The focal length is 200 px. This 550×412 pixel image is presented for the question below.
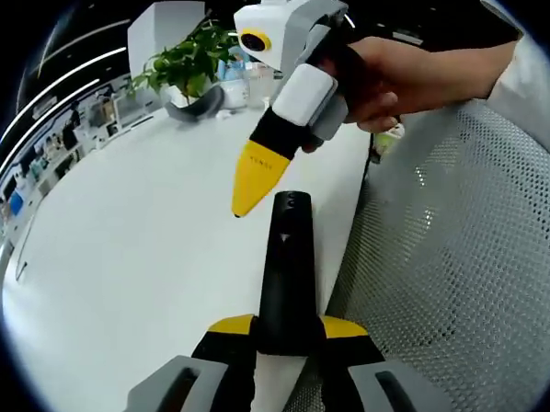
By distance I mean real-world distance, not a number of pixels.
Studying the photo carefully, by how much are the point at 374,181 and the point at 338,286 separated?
0.134 m

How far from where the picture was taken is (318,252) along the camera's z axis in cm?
15.7

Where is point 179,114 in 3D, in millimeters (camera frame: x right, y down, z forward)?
(-248, -238, 420)

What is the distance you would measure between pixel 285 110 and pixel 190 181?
0.205m

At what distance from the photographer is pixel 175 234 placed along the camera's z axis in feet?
0.597

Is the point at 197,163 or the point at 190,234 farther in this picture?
the point at 197,163

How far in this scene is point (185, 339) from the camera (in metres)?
0.106

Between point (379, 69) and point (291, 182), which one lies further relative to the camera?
point (291, 182)

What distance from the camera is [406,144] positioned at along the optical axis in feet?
0.578

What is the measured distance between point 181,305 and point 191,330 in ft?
0.075

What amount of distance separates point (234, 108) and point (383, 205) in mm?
517

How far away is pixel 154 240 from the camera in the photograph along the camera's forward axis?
6.99 inches

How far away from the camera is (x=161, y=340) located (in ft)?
0.337

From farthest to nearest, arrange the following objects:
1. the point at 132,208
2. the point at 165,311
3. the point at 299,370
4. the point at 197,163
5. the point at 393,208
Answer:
the point at 197,163 → the point at 132,208 → the point at 393,208 → the point at 165,311 → the point at 299,370

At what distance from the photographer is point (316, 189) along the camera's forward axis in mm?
218

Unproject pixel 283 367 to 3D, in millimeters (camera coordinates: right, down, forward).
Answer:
(3, 101, 91)

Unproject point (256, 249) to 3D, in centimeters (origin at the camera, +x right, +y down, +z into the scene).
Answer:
(-1.6, 3.7, 16.4)

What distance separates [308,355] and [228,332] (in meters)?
0.050

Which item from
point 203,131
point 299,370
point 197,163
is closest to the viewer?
point 299,370

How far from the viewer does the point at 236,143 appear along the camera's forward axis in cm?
33.2

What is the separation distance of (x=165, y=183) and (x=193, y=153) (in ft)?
0.297

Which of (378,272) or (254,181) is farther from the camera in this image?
(378,272)

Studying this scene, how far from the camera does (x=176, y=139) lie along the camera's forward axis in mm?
399
